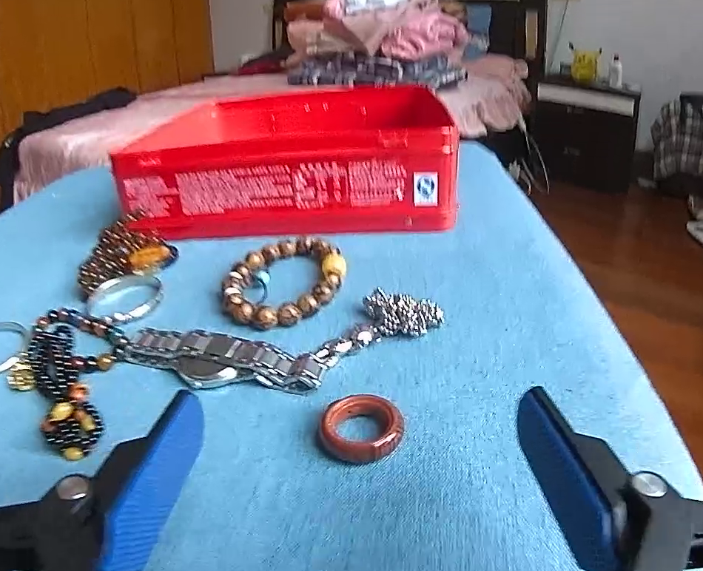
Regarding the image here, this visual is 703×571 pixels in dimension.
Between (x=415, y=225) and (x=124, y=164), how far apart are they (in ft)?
0.670

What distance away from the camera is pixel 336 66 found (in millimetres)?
1467

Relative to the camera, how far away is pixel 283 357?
0.608 ft

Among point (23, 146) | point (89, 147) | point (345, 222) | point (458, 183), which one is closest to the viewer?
point (345, 222)

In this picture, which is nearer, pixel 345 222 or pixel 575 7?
pixel 345 222

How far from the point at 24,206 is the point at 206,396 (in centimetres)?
43.8

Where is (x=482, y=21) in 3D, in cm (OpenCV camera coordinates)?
(67.3, -136.3, 199.9)

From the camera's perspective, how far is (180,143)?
396 millimetres

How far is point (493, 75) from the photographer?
1.859 metres

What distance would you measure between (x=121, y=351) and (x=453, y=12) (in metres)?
1.994

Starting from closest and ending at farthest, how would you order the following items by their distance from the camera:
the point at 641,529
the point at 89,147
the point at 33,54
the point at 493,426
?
the point at 641,529 < the point at 493,426 < the point at 89,147 < the point at 33,54

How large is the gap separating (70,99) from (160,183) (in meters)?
3.287

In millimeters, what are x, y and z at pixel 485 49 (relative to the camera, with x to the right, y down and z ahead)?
(682, -1207, 2037)

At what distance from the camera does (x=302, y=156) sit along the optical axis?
10.70 inches

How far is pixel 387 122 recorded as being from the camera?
46.9cm

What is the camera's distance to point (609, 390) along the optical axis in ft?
0.520

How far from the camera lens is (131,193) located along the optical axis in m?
0.292

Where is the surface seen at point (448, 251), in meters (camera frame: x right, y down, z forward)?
(0.058, -0.020, 0.269)

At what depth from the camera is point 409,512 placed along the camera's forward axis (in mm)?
125

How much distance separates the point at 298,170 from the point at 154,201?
0.107m

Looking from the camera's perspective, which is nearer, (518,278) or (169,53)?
(518,278)

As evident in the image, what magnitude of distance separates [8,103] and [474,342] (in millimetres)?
3393

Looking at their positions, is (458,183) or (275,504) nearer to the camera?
(275,504)
